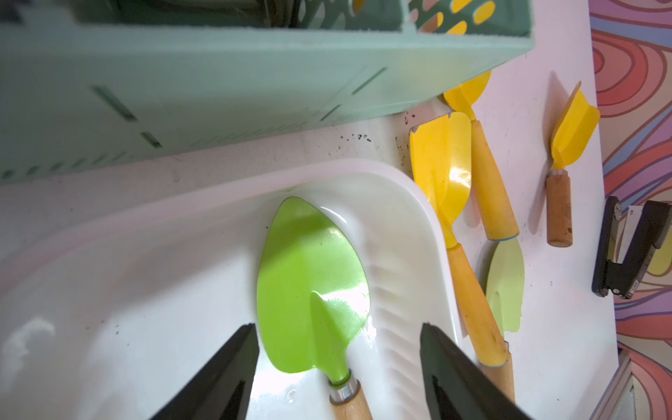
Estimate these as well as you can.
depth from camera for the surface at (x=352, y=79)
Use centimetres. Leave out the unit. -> 8.8
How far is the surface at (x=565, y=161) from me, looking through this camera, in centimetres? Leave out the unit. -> 30.6
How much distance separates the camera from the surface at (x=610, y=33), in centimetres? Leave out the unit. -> 38.7
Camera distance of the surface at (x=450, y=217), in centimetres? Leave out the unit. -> 21.2
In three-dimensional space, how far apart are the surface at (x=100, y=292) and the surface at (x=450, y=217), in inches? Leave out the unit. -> 9.3
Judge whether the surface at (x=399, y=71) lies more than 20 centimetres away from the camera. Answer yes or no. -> No
